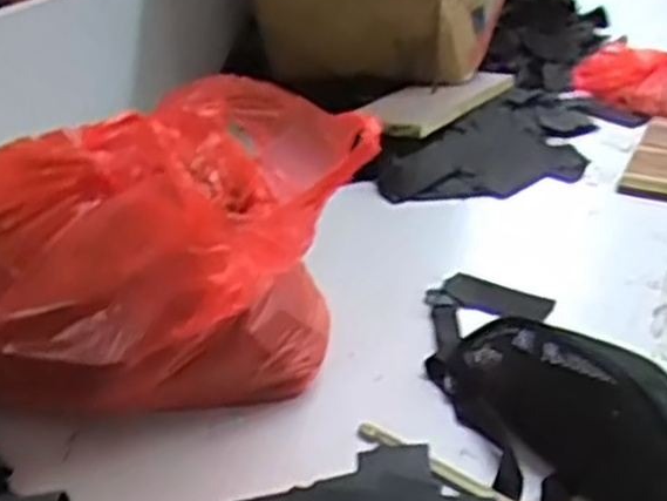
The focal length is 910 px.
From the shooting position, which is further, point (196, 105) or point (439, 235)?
point (439, 235)

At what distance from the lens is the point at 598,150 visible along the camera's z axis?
138.4cm

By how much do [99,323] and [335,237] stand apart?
1.877ft

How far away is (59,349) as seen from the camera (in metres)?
0.705

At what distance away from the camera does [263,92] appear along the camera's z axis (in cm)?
84.8

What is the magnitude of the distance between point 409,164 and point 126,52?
0.517 meters

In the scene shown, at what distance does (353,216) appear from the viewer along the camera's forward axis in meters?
1.220

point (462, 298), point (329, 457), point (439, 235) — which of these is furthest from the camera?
point (439, 235)

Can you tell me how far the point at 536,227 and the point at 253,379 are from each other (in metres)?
0.553

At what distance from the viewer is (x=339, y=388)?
843 mm

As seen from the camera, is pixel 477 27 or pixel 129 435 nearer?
pixel 129 435

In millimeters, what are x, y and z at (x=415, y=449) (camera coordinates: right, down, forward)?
(67, 162, 740)

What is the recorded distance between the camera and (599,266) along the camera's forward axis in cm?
113.3

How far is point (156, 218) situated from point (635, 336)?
0.636 metres

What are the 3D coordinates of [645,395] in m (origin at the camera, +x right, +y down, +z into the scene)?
(0.259, 0.121, 0.753)

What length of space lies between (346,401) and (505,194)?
0.545 metres

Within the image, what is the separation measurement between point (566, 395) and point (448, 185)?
1.623ft

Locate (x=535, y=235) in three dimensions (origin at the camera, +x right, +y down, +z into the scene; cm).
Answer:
(26.9, -2.0, 121.3)

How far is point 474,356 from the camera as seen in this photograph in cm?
87.8

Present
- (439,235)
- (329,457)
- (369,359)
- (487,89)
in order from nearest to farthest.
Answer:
1. (329,457)
2. (369,359)
3. (439,235)
4. (487,89)

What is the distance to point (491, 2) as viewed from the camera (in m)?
1.461

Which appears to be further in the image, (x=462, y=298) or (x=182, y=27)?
(x=182, y=27)

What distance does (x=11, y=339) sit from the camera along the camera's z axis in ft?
2.332
